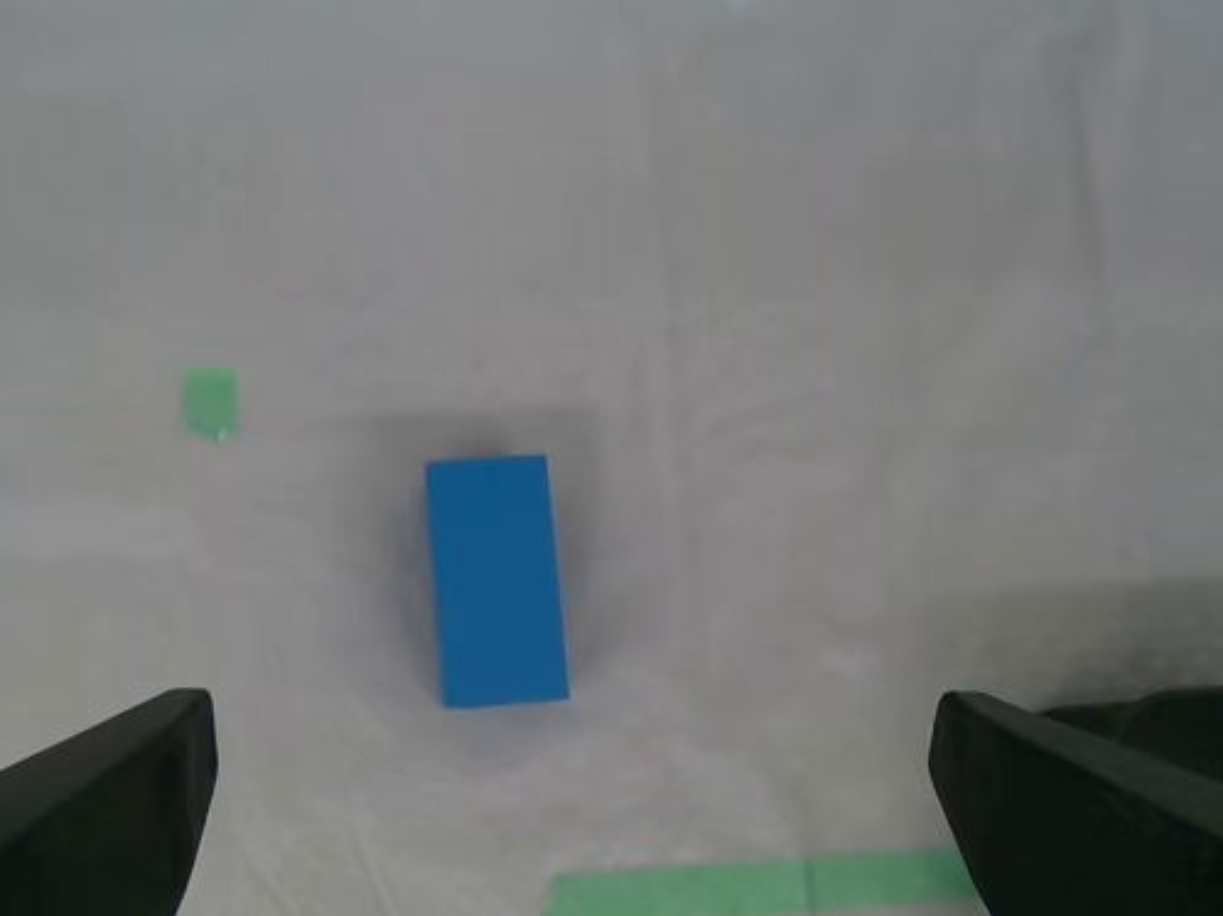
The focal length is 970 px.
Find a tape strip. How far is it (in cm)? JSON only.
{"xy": [873, 877], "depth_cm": 34.0}
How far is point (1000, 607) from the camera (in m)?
0.356
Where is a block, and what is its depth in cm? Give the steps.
Pixel: (492, 509)
Opposite edges: (486, 456), (507, 704)
Apparent size = √((507 − 486)² + (704 − 456)²) = 249 px
Physical size ≈ 7.8 cm
Depth = focal length × physical size / apparent size = 970 × 7.8 / 249 = 30.4 cm
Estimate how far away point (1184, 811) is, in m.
0.073
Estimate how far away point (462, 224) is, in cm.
35.8
